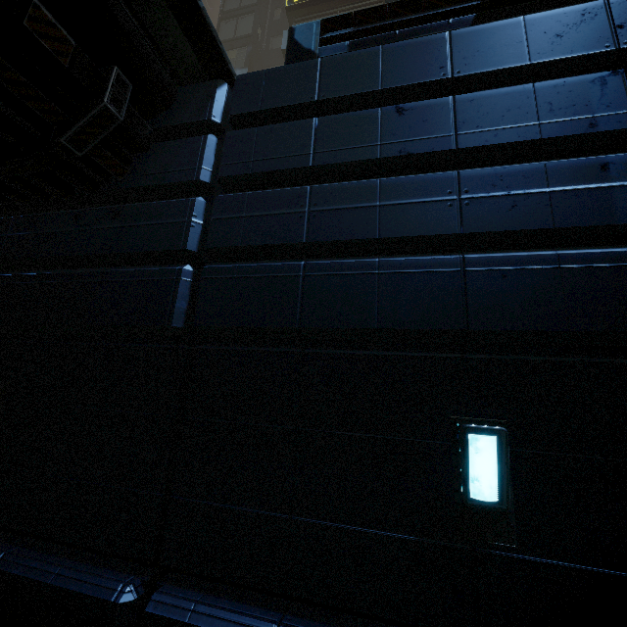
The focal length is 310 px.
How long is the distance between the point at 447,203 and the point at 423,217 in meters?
0.26

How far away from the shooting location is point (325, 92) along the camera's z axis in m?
3.79

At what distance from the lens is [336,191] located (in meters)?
3.37

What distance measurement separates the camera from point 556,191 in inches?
111

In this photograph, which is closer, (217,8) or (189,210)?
(189,210)

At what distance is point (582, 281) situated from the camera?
2.57 metres

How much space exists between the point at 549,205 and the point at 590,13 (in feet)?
7.49

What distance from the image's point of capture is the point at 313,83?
387 cm

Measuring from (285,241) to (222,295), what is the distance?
89 centimetres

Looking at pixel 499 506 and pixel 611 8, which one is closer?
pixel 499 506

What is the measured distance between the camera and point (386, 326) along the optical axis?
285cm

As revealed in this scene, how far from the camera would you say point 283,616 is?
2.61 m

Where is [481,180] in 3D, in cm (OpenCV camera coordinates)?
(161, -128, 301)

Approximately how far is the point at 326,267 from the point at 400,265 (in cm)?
71

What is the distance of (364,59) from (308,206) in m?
2.05

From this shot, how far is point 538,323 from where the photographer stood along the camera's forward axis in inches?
101

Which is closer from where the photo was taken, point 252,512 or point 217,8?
point 252,512

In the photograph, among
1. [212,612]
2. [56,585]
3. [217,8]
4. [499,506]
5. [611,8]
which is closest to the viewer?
[499,506]

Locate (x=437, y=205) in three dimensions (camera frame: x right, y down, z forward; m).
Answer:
(1.21, -1.05, 3.05)

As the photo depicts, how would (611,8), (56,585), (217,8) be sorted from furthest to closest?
(217,8), (611,8), (56,585)

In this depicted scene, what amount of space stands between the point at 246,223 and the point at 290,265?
0.78m

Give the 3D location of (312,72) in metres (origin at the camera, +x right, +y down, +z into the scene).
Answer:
(-0.02, -3.01, 3.93)

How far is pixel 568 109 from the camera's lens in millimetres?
2994
